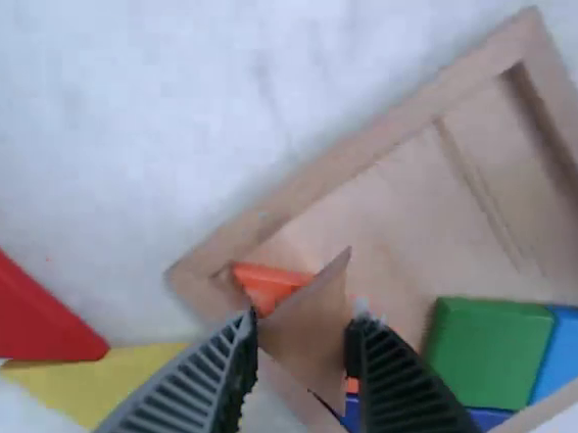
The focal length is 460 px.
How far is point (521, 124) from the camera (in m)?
0.135
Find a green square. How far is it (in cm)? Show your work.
Location: (487, 346)
Opposite edges: (426, 347), (540, 359)
Span in the image = √((540 − 426)² + (359 − 347)²) = 115 px
Real span ≈ 3.7 cm
Distance from the camera = focal length × real span / span in the image = 460 × 3.7 / 115 = 14.8 cm
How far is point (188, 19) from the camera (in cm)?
12.6
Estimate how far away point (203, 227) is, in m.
0.143
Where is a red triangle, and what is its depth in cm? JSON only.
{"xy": [15, 321], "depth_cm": 14.1}
